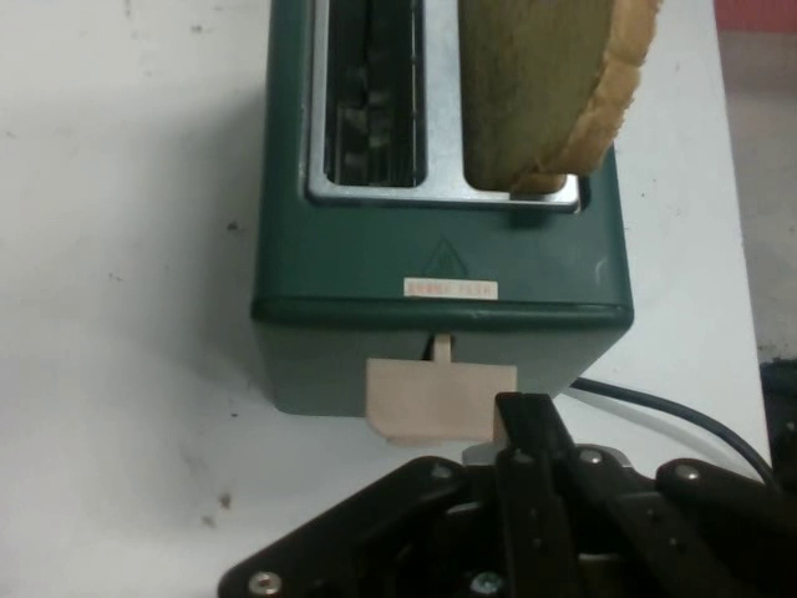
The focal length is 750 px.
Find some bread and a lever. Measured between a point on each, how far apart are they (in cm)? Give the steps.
Bread: at (548, 86), depth ≈ 23.0 cm
Lever: at (430, 399), depth ≈ 24.2 cm
Gap in the image plane ≈ 10.3 cm
Depth gap = 24.2 - 23.0 = 1.2 cm
Total distance = √(gap in the image plane² + depth gap²) = √(10.3² + 1.2²) = 10.4 cm
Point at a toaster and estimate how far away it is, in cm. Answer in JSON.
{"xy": [437, 251], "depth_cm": 24.6}
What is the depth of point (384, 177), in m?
0.272
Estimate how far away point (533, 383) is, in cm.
30.8
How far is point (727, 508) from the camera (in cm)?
12.8
